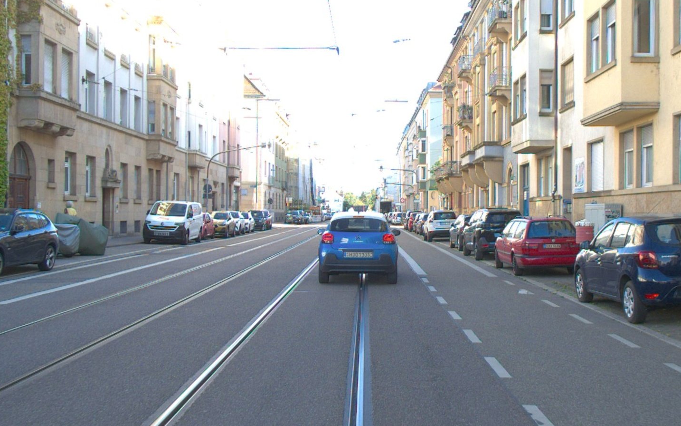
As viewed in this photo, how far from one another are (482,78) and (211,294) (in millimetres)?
37553

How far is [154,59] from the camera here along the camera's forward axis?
155 ft

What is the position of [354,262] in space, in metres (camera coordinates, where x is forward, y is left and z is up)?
(15.47, -0.28, -0.95)

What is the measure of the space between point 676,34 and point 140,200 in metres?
31.2

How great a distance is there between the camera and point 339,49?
20486mm

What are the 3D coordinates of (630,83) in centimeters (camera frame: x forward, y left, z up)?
(1961, -759, 323)

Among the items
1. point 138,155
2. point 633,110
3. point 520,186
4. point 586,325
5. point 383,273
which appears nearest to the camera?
point 586,325

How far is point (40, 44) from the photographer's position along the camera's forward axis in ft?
91.9

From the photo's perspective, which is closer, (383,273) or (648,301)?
(648,301)

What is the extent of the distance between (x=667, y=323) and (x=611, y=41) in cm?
1242

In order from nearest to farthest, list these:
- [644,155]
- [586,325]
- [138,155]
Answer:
[586,325] < [644,155] < [138,155]

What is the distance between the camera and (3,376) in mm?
7390

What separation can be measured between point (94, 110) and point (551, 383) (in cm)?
3258

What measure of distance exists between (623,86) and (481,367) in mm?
14159

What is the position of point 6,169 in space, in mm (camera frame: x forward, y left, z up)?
(26690, 11245, 1402)

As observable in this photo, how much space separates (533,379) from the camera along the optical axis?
7049 mm

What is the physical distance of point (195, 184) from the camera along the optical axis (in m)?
56.3

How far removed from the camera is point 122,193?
39930mm

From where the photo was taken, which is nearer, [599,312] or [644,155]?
[599,312]

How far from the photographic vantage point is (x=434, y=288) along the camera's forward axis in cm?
1545

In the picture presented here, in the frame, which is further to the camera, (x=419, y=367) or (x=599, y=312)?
(x=599, y=312)

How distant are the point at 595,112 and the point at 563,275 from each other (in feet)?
18.4

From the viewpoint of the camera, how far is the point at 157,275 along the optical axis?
743 inches
